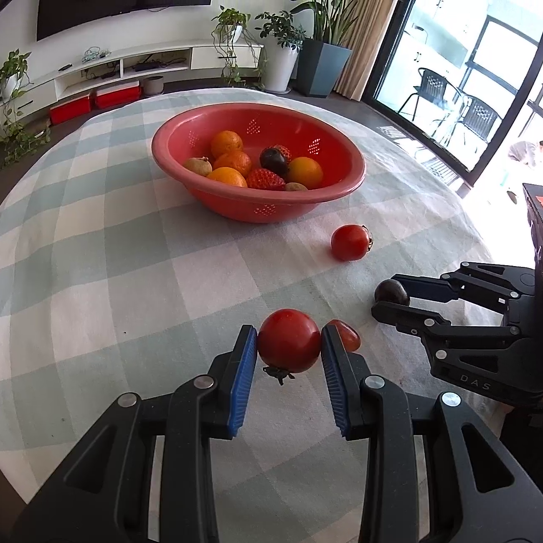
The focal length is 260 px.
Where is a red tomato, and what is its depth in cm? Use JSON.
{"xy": [353, 240], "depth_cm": 21.7}
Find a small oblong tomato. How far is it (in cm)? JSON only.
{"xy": [348, 334], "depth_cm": 16.8}
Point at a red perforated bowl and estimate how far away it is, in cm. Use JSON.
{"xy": [262, 125], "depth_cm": 29.4}
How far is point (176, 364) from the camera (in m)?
0.15
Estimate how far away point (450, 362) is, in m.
0.13
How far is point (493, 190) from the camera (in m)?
1.74
